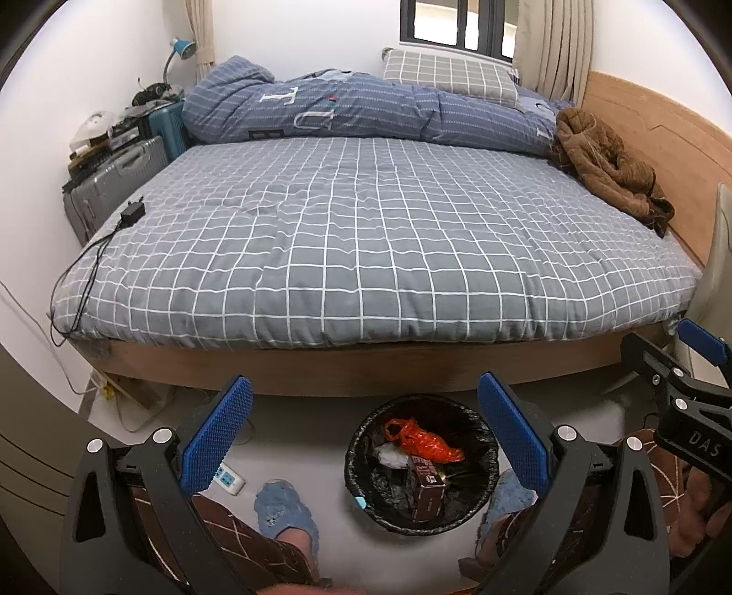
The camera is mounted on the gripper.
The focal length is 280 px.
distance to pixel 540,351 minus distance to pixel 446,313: 8.5 cm
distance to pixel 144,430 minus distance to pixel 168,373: 17.8 cm
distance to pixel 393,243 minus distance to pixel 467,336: 5.6 cm
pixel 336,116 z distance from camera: 86.7 cm
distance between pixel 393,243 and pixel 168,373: 52.0 cm
